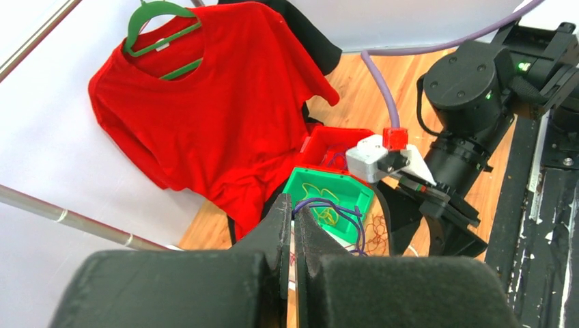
Q: Looking from the camera, how much further away is the spot at (197, 208) than the spot at (93, 238)? Give it in millimeters. Roughly is fine. Leave out the unit.
A: 209
Q: Looking from the camera, how much further away is the spot at (554, 277) than the spot at (452, 193)? Give it in millimeters. Roughly is fine. Leave out the unit.
A: 154
Q: Looking from the camera, how much further away is the spot at (474, 23) than the spot at (500, 33)? Give it in millimeters. Roughly is fine. Leave out the unit.
A: 468
